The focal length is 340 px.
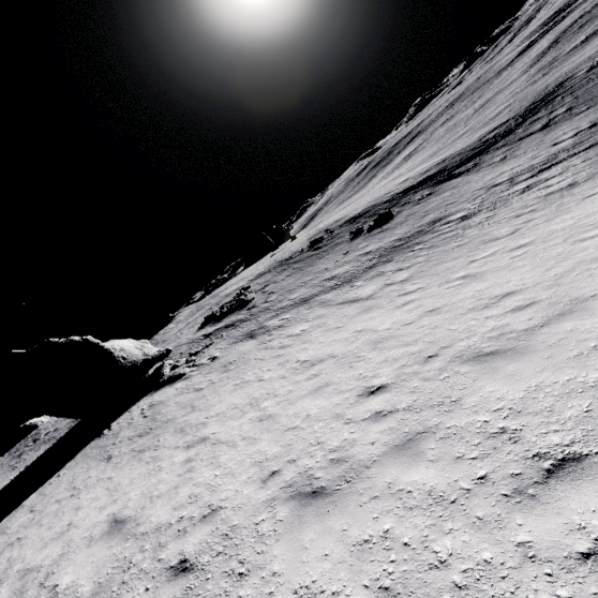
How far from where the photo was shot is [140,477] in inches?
397

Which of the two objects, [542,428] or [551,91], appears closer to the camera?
[542,428]

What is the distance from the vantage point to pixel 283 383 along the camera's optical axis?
37.3ft

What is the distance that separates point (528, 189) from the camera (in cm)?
1864

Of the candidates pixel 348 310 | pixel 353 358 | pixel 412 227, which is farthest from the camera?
pixel 412 227

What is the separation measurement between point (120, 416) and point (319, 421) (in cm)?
1422

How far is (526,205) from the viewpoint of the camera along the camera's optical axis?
16497mm

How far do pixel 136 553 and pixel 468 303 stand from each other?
9.69m

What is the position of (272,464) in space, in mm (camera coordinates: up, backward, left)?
(-3424, -7001, 533)

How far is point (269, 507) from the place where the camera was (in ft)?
19.0

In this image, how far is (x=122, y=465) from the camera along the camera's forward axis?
1175cm

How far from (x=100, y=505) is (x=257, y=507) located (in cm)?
659

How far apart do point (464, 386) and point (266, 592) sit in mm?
4406

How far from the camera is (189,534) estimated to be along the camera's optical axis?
6.28m

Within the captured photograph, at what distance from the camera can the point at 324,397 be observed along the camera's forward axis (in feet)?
28.6

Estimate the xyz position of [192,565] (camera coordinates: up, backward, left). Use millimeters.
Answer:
(-4302, -5461, 1713)

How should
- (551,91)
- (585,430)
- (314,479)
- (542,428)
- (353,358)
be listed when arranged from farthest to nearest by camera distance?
(551,91) → (353,358) → (314,479) → (542,428) → (585,430)

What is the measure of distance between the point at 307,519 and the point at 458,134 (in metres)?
55.8

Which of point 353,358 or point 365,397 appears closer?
point 365,397

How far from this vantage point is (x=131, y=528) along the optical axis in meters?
7.59

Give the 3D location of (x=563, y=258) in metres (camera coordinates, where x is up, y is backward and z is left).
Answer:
(1.05, -8.95, -7.00)

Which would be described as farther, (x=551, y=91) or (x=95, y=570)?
(x=551, y=91)

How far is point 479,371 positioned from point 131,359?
19.6 m
